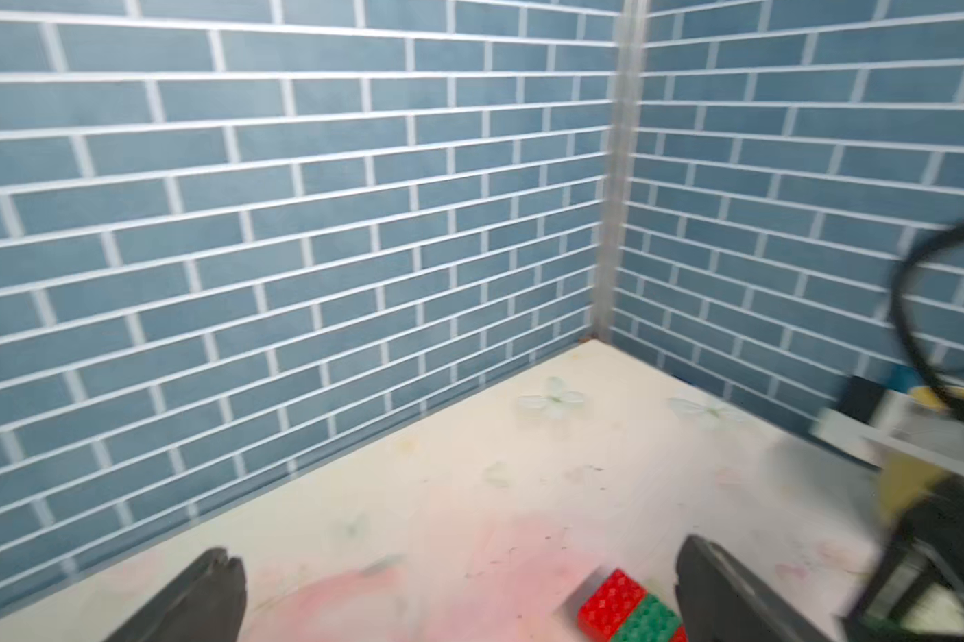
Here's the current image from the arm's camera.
1. what move, relative to the hand itself, reaches the smooth green plastic lego brick near [649, 627]
I need it in metres. Reply in plain English.
0.162 metres right, 0.326 metres down and 0.164 metres forward from the fingertips.
